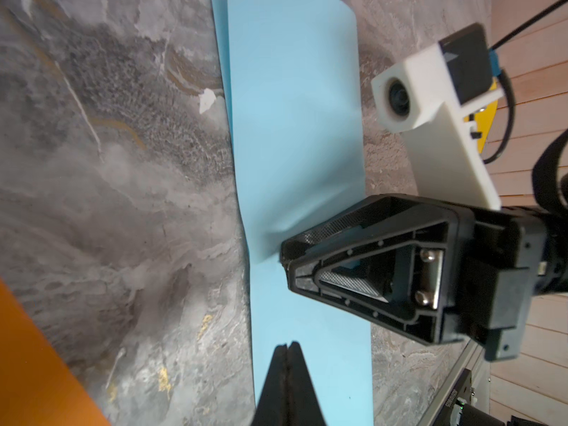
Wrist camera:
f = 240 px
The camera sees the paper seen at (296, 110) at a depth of 0.15m.
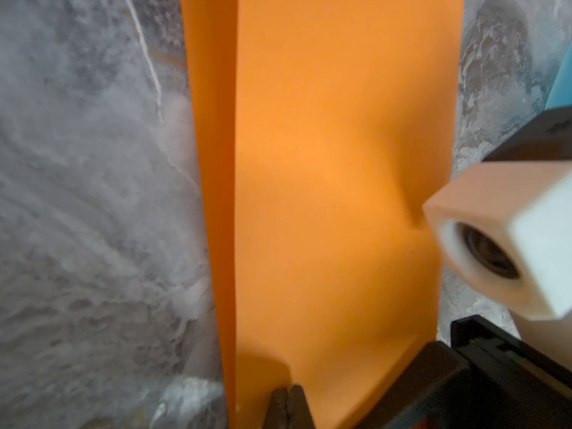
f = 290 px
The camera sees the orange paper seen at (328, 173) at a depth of 0.08m.
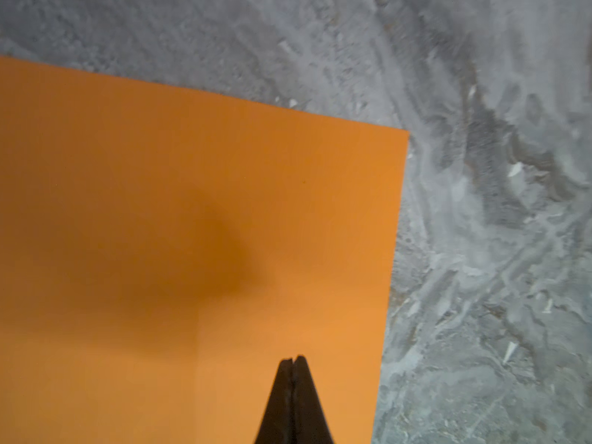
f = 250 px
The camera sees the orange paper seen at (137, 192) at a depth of 0.10m.
